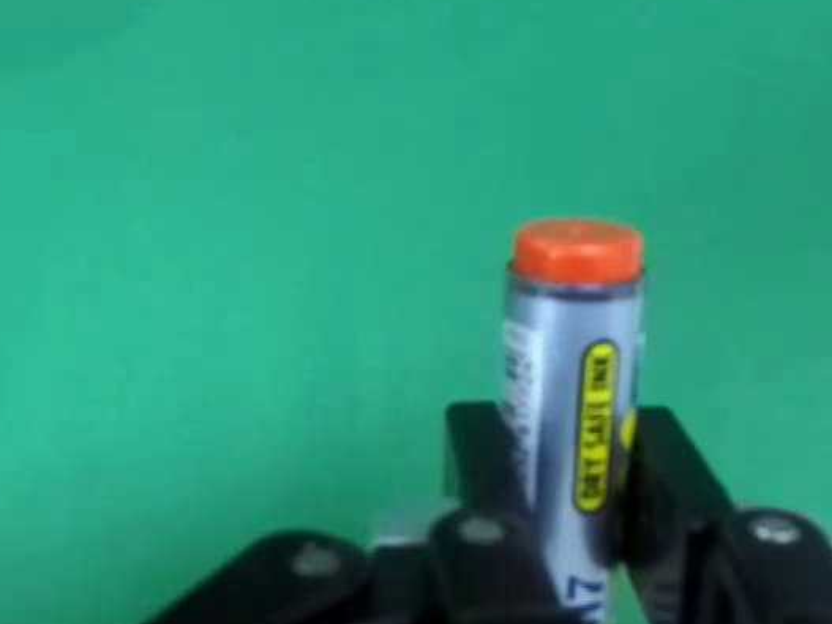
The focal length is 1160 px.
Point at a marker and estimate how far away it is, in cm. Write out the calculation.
Position in the image: (575, 267)
Edge pixels: (507, 422), (631, 429)
Size in pixels = sqrt((631 - 507)^2 + (429 - 422)^2) = 124 px
Actual size: about 1.7 cm
Depth = focal length * actual size / size in pixels = 1160 * 1.7 / 124 = 15.9 cm
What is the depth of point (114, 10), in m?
0.381
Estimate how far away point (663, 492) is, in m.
0.147
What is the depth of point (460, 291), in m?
0.345
